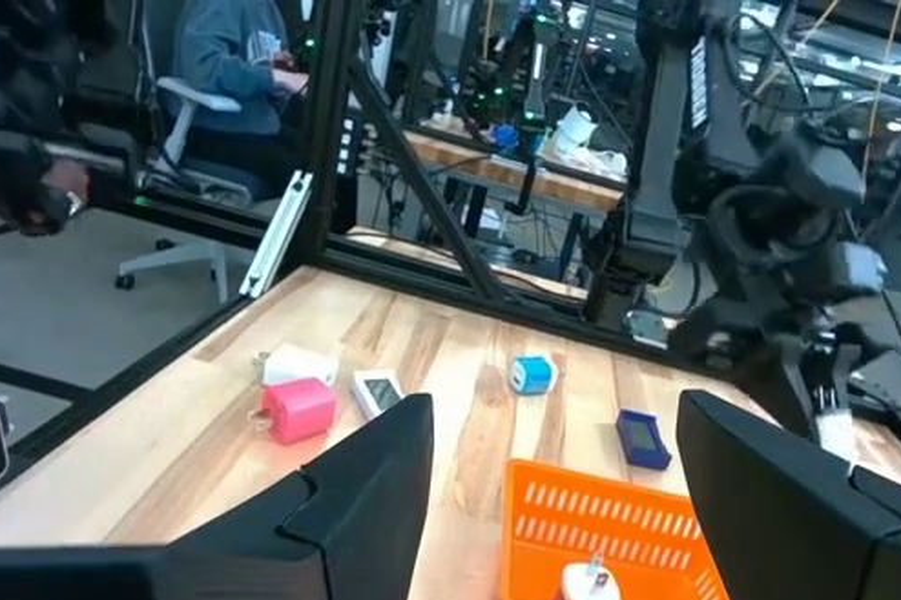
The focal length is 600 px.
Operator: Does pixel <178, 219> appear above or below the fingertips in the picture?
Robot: In the picture, pixel <178, 219> is above the fingertips.
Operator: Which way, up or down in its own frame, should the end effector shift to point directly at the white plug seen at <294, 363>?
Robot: It's down.
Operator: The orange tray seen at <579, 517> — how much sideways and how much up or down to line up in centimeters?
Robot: Move 3.1 cm right and 19.5 cm down.
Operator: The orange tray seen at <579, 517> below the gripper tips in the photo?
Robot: Yes.
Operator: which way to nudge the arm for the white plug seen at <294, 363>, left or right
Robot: Easy: left.
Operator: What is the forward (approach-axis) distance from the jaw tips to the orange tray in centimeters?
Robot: That'd be 21.7 cm.
